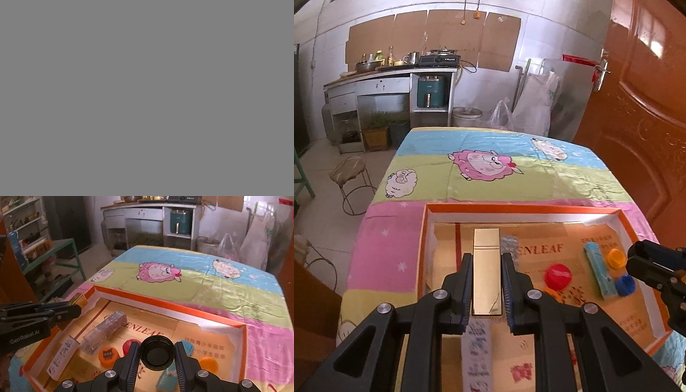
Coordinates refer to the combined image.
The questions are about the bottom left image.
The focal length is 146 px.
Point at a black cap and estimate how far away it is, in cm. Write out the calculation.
Location: (157, 353)
Opposite edges: (155, 371), (158, 335)
Span in pixels = √((158 - 155)² + (371 - 335)²) = 36 px
Actual span ≈ 3.2 cm
Depth = focal length · actual span / span in pixels = 146 · 3.2 / 36 = 13.0 cm
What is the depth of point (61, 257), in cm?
206.2
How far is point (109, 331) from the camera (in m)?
0.221
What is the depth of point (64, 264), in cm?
158.1
